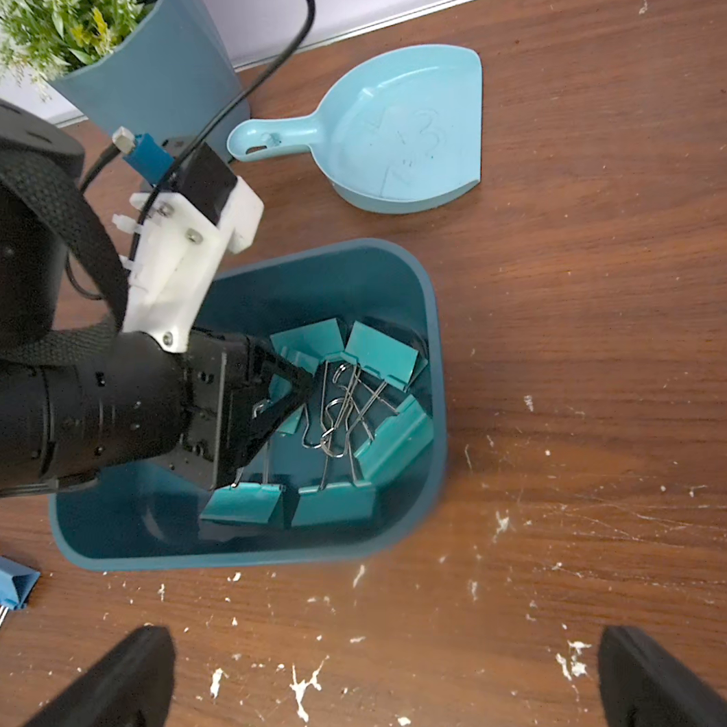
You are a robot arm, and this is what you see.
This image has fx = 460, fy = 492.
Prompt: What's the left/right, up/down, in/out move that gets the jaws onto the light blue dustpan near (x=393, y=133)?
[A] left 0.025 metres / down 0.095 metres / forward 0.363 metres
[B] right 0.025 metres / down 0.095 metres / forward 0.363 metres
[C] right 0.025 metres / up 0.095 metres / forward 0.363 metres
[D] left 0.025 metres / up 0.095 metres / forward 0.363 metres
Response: [C]

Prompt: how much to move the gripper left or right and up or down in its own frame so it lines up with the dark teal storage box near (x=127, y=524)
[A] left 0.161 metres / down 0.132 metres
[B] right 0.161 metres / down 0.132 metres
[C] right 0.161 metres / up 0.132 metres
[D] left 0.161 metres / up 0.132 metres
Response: [A]

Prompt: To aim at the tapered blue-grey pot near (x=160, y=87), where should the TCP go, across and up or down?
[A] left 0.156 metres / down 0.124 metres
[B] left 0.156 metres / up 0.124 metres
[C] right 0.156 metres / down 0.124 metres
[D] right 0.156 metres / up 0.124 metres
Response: [B]

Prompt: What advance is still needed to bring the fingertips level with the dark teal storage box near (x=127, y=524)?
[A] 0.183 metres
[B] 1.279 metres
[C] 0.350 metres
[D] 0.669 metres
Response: [A]

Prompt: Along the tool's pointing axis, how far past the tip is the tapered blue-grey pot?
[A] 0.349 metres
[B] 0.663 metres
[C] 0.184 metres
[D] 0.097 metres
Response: [A]

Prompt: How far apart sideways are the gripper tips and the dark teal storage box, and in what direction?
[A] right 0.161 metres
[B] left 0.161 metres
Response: [B]

